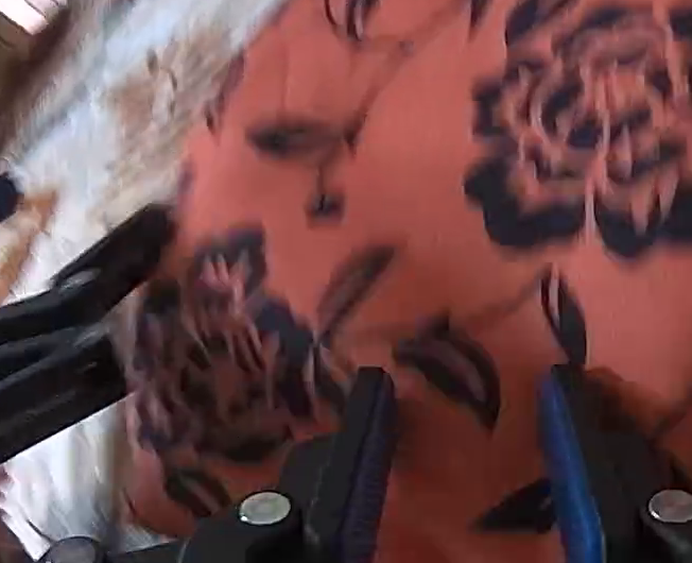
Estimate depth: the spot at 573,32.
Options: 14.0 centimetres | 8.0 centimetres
14.0 centimetres
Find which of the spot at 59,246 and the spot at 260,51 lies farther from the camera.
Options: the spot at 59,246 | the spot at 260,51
the spot at 59,246
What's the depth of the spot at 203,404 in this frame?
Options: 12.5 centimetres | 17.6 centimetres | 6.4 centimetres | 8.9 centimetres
17.6 centimetres
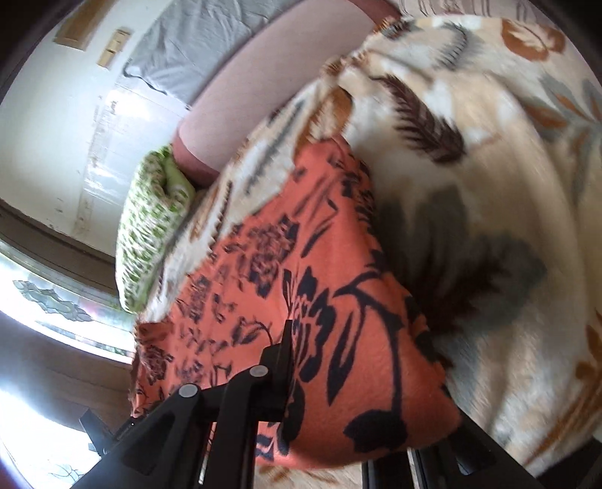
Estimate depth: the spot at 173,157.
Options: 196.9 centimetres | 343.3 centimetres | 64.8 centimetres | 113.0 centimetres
64.8 centimetres
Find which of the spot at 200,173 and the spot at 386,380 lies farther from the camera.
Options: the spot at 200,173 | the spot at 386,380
the spot at 200,173
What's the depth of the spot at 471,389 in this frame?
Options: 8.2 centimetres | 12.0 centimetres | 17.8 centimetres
8.2 centimetres
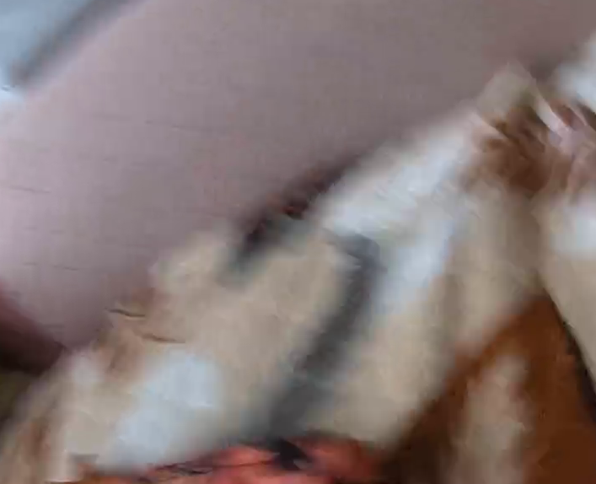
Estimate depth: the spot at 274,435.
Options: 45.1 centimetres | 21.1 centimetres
21.1 centimetres
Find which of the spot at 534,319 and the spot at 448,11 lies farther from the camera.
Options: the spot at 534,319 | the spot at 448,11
the spot at 448,11
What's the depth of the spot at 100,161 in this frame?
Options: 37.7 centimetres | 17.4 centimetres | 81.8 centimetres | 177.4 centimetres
37.7 centimetres
